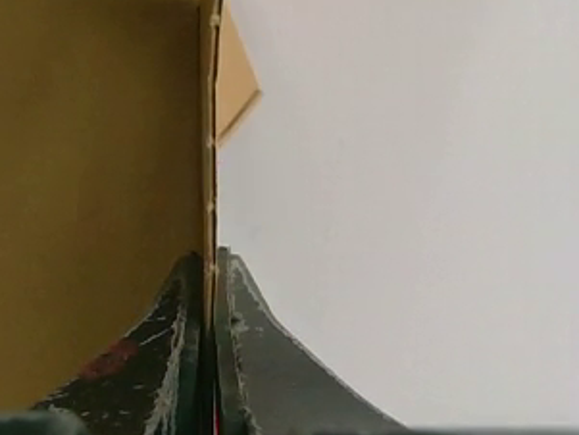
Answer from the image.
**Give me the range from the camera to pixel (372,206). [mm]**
679mm.

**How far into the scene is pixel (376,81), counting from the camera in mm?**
626mm.

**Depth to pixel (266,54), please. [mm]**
628mm.

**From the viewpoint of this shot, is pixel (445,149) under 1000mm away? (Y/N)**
Y.

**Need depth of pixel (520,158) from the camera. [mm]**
639mm.

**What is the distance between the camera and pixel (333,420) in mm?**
76mm.

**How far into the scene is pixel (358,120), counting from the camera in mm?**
643mm.

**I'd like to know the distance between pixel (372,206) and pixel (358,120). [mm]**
82mm.

